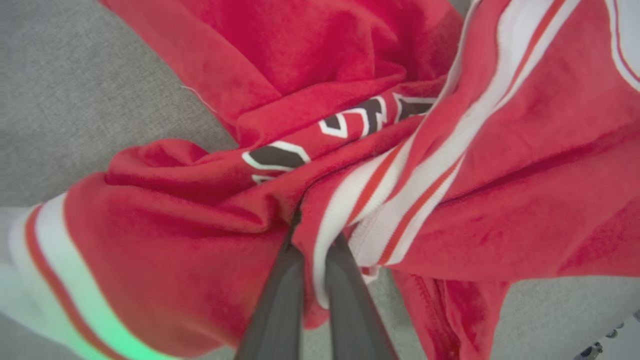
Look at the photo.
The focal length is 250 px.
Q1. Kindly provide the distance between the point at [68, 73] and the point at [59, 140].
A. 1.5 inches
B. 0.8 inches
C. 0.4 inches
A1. A.

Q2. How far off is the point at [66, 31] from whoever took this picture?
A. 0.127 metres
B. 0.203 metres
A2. A.

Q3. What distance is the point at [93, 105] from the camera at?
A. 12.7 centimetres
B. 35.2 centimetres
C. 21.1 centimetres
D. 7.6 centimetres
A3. A.

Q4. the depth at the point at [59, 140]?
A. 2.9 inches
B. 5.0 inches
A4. B.

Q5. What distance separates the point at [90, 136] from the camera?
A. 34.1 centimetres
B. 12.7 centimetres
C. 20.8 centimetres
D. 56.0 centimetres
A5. B.

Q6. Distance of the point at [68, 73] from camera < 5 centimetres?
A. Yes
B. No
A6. B.

